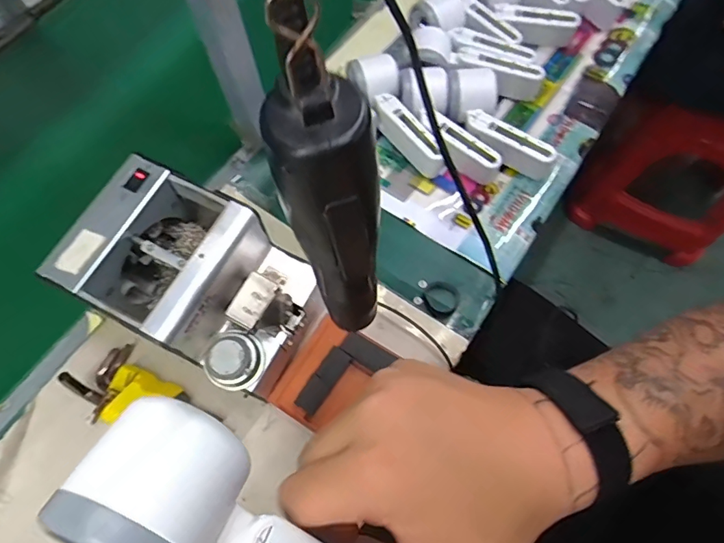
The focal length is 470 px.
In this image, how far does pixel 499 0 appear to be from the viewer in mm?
618

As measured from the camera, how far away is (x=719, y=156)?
3.729ft

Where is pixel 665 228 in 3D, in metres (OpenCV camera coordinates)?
(0.847, -0.119, 1.303)

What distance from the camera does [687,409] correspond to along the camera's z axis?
23.4cm

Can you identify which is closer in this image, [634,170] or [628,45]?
[628,45]

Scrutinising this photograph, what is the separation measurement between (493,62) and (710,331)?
1.381 feet

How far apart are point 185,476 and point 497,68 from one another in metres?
0.558

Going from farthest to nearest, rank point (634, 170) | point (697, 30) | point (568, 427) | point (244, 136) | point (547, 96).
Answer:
point (634, 170) → point (697, 30) → point (547, 96) → point (244, 136) → point (568, 427)

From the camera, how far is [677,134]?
113.5cm

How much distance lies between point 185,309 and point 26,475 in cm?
26.5

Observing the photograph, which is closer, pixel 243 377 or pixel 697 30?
pixel 243 377

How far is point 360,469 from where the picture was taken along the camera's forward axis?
182mm

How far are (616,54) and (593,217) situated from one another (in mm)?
873

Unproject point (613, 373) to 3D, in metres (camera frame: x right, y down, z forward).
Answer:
(0.131, 0.053, 0.243)

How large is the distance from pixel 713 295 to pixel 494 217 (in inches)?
59.06

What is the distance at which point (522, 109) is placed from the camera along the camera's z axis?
598 mm

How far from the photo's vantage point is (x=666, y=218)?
4.185ft

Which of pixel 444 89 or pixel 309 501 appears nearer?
pixel 309 501

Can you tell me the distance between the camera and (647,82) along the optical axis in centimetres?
103.4

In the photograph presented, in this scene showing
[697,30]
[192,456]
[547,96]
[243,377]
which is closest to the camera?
[192,456]

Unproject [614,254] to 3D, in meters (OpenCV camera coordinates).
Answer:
(0.781, -0.052, 1.446)

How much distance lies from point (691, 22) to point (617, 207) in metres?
0.560

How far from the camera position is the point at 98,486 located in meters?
0.153
